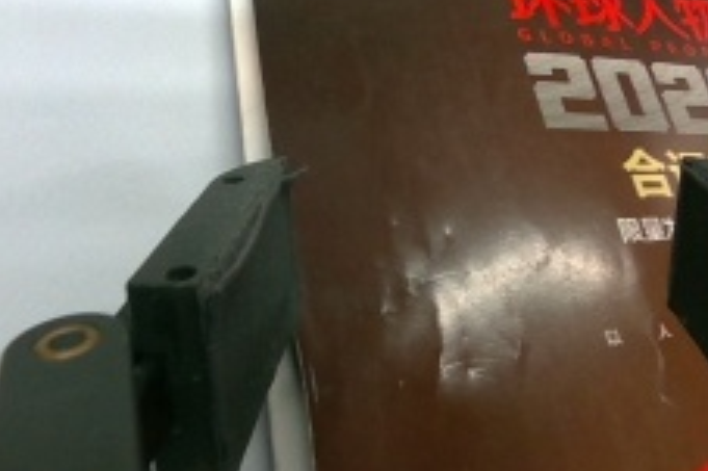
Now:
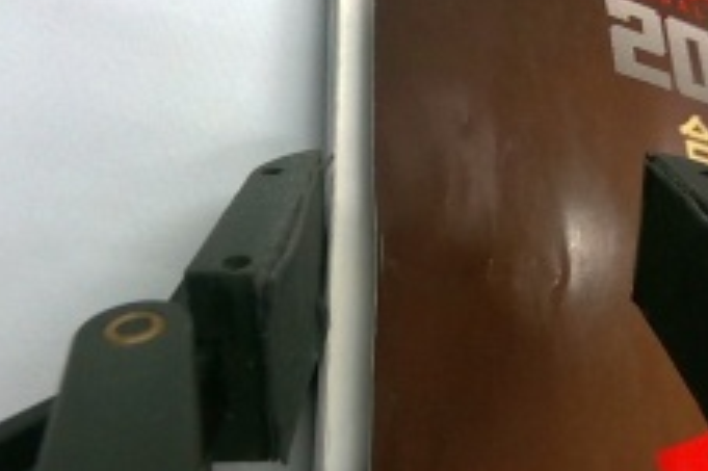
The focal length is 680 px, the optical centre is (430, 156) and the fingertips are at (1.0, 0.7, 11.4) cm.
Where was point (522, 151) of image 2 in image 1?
[458, 237]
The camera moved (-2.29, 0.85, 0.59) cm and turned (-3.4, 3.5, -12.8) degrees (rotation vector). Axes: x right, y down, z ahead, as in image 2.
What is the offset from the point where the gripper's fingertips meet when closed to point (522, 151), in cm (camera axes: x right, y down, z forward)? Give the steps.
Same point in image 1: (458, 237)
Lens distortion: small
With the camera's turn undone = (458, 237) rotated by (3.4, -3.5, 12.8) degrees = (403, 196)
Parallax in x = 403 - 522 = -119 px
Pixels from centre = 403 - 430 = -27 px
Depth = (focal length * move right - pixels from centre * move ahead) / parallax = (680 * (-2.29) - (-27) * 0.59) / (-119) = (-1557.2 - (-15.93)) / (-119) = -1541.27 / (-119) = 13.0 cm
Right of the camera = (x - centre x) * depth / focal length = (522 - 430) * 13.0 / 680 = 1.8 cm
Down from the camera = (y - centre y) * depth / focal length = (151 - 156) * 13.0 / 680 = -0.1 cm
From the fingertips = (right, down, depth) - fingertips = (1.8, -0.1, 13.0) - (1.0, 0.7, 11.4) = (0.8, -0.8, 1.6) cm
Is that point where the fingertips would close? no
